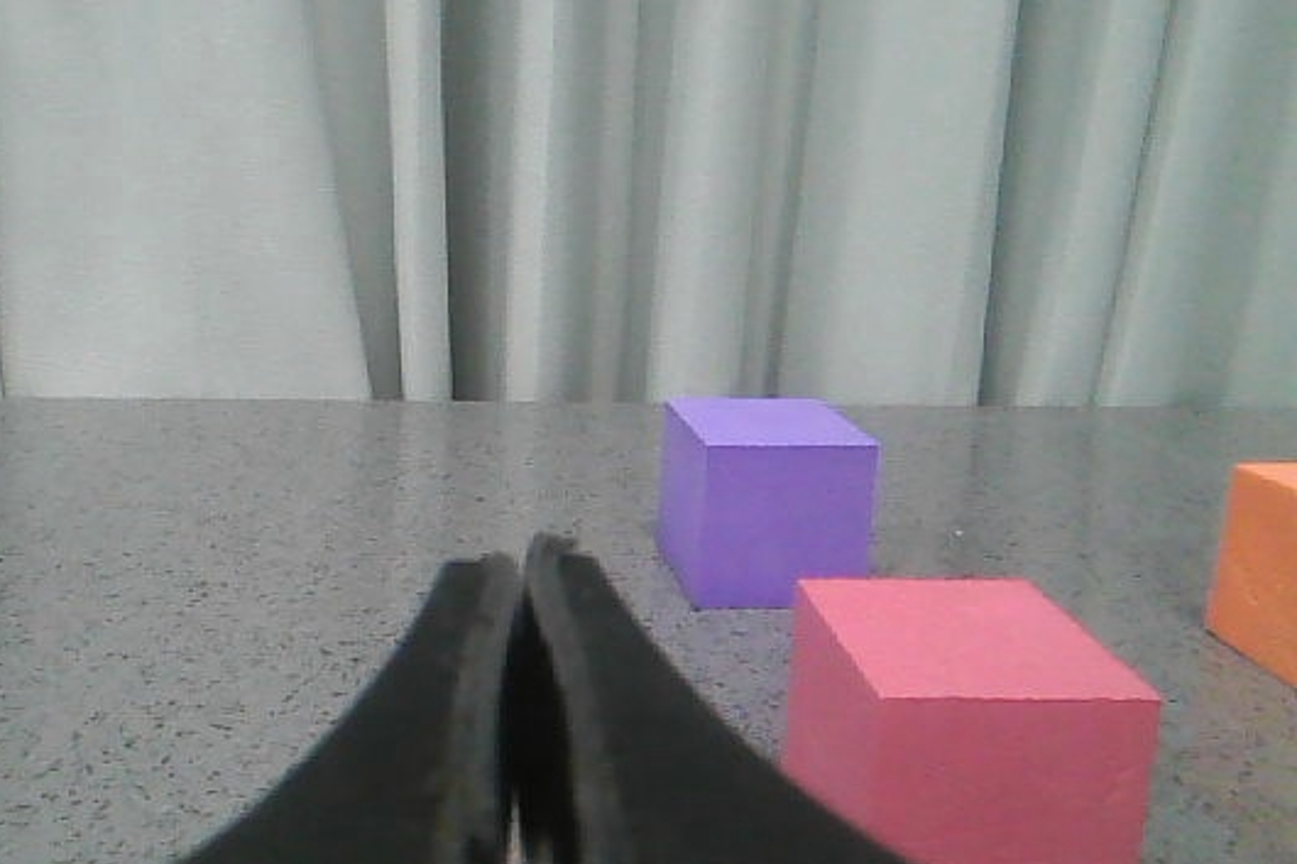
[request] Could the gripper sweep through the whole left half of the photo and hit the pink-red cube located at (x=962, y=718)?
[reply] No.
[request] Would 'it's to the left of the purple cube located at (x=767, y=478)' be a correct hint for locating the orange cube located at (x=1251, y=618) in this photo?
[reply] No.
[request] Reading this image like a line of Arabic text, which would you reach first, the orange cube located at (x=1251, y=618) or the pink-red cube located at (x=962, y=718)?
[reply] The orange cube.
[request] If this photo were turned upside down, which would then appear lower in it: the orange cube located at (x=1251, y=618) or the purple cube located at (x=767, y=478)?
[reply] The purple cube.
